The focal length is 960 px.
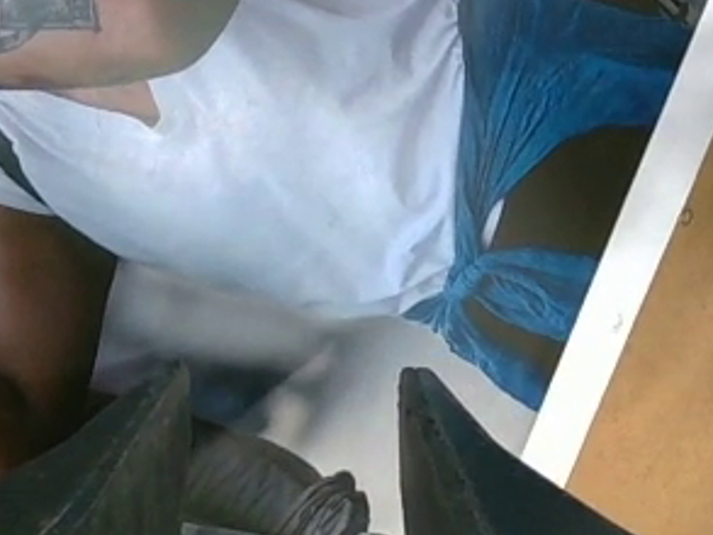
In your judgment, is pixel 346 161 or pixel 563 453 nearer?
pixel 346 161

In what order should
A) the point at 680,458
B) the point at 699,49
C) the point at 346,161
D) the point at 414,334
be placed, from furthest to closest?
the point at 680,458
the point at 699,49
the point at 414,334
the point at 346,161

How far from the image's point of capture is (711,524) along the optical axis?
240 millimetres

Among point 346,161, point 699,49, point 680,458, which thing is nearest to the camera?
point 346,161

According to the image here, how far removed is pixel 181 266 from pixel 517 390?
0.080 metres

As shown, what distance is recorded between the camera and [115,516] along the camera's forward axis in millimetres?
96

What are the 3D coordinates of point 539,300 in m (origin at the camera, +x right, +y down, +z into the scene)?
(0.035, 0.006, 0.187)

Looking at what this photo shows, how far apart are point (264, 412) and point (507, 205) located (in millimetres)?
58

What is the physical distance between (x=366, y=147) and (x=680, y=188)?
82mm

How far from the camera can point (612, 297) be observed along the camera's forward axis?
198 millimetres

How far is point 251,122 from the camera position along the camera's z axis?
0.140 m

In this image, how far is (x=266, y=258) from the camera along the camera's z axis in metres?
0.148

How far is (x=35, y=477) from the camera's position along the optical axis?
98 mm

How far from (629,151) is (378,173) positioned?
61 mm

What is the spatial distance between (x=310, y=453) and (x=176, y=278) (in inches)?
1.75

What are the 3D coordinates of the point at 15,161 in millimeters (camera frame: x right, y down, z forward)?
(-45, -14, 124)

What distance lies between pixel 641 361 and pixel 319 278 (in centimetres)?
9.0

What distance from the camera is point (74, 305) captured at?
134 millimetres

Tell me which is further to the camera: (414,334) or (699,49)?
(699,49)

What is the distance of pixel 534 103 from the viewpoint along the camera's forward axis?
6.78 inches

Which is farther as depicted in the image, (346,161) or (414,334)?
(414,334)

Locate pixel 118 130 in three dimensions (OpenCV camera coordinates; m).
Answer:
(-0.033, -0.019, 0.130)

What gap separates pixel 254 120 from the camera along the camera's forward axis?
0.459 feet
